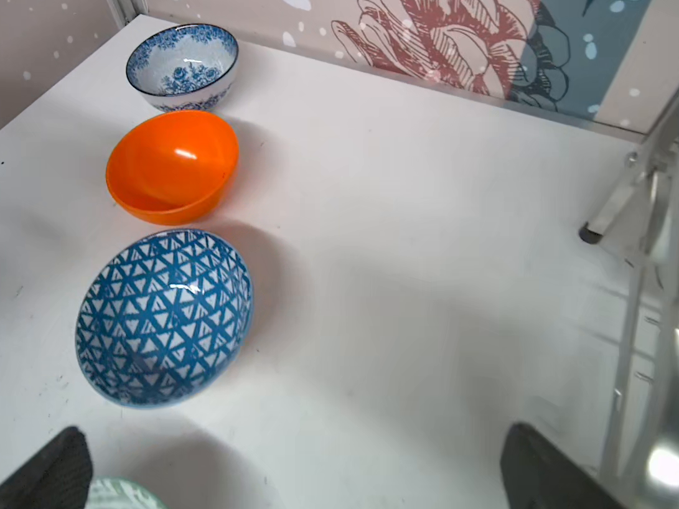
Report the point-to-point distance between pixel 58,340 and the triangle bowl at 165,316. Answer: 8.9 cm
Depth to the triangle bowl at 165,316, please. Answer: 31.5 cm
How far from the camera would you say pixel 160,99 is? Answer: 38.1 cm
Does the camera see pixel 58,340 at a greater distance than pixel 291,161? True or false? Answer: false
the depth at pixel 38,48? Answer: 49.8 cm
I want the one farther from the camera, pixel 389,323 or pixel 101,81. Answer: pixel 101,81
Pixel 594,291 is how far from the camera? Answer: 34.4 cm
